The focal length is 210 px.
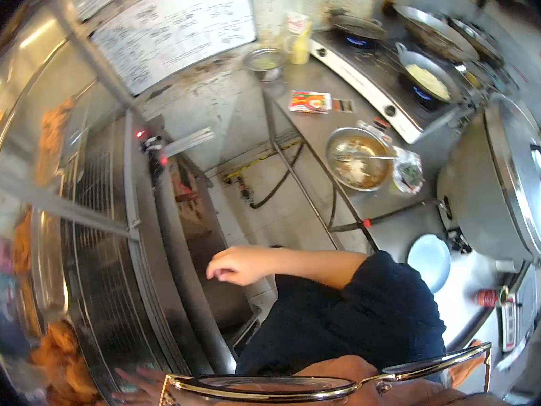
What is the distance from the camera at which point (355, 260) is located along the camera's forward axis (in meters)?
0.35

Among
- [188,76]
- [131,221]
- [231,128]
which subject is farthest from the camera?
[231,128]

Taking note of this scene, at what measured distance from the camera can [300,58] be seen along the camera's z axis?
779 mm

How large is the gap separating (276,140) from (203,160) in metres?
0.53

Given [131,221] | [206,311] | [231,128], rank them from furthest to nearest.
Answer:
[231,128] > [206,311] > [131,221]

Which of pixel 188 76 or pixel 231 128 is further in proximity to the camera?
pixel 231 128

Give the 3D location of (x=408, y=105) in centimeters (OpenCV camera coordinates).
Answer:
(48.6, -34.8, 56.4)

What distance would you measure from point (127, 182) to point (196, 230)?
53.8 centimetres

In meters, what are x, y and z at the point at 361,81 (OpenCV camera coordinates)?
(0.340, -0.461, 0.638)

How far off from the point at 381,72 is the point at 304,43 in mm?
350

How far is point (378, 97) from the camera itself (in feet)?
2.03

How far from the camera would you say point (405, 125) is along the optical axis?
1.916ft

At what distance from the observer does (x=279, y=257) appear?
0.35 metres

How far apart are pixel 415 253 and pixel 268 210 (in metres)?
1.01

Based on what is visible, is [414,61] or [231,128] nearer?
[414,61]

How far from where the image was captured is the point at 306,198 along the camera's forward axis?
4.305 ft

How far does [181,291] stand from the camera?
1.836ft

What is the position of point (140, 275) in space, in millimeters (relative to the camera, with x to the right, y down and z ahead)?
(-328, 182, 429)

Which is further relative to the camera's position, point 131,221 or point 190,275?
point 190,275

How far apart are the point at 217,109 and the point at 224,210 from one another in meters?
0.70

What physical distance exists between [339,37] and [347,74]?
10.02 inches

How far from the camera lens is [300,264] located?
34.9 cm

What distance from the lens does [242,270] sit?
341 mm
